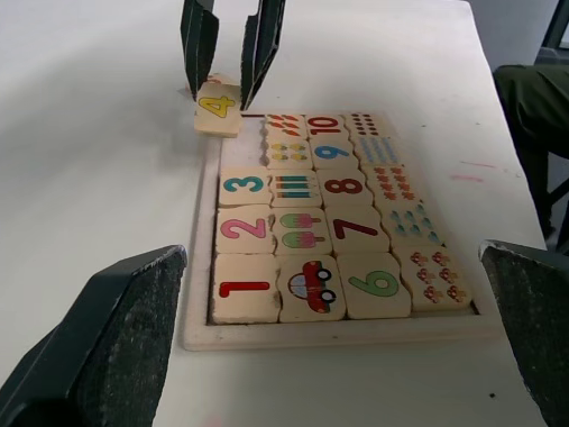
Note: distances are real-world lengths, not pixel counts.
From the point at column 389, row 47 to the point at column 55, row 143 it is 33.5 cm.
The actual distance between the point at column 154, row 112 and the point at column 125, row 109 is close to 2.2 cm.
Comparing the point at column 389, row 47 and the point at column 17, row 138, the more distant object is the point at column 389, row 47.
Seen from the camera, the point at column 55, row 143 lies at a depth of 27.6 cm.
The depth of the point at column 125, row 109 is 31.4 cm.
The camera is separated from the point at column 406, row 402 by 15.4 cm.
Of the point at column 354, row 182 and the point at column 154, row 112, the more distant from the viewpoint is the point at column 154, row 112.
